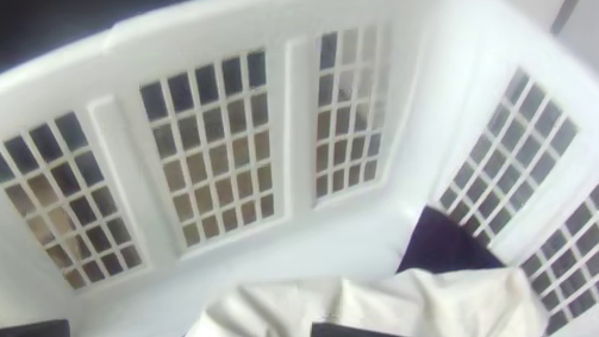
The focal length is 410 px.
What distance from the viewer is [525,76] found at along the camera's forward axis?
32.2 centimetres

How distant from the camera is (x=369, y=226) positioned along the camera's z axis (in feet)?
1.572

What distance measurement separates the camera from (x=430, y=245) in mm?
435

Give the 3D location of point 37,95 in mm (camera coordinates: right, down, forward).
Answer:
(-169, -55, 231)

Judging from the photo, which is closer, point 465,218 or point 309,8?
point 309,8

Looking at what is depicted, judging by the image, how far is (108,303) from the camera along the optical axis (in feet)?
1.265

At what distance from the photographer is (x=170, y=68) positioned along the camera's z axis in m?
0.275

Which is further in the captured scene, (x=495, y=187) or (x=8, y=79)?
(x=495, y=187)

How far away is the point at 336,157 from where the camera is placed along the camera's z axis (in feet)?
1.397

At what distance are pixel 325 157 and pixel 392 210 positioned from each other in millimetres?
131

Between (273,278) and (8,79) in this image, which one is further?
(273,278)

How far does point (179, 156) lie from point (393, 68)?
21.7 cm

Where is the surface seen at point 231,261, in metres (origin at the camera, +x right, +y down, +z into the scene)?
(-0.073, 0.101, 0.434)

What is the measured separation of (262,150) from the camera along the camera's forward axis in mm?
370

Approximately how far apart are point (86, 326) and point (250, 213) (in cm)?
21.6

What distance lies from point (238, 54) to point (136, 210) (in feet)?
0.527

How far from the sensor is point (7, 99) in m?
0.219
